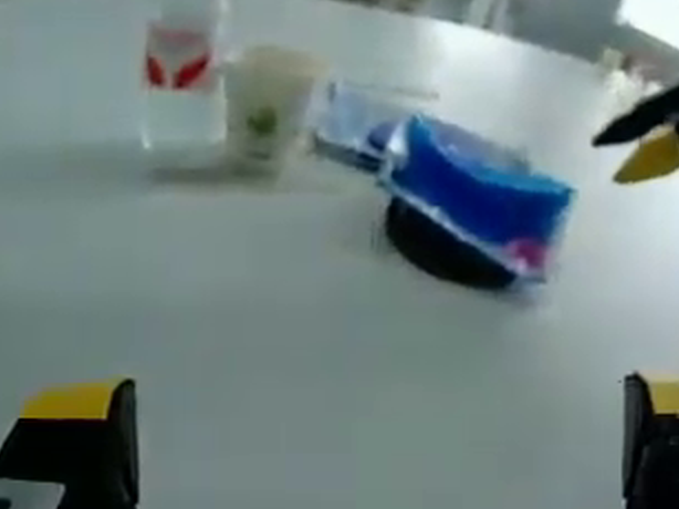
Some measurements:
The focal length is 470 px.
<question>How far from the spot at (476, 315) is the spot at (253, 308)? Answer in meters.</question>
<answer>~0.131 meters</answer>
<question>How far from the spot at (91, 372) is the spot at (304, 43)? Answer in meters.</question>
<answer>~0.598 meters</answer>
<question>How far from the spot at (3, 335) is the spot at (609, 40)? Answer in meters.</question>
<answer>~3.054 meters</answer>
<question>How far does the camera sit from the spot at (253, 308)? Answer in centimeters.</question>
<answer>I'd estimate 24.6 centimeters.</answer>
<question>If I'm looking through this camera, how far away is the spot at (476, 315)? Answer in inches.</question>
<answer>That's 10.8 inches.</answer>
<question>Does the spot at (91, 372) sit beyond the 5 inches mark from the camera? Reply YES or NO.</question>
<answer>YES.</answer>
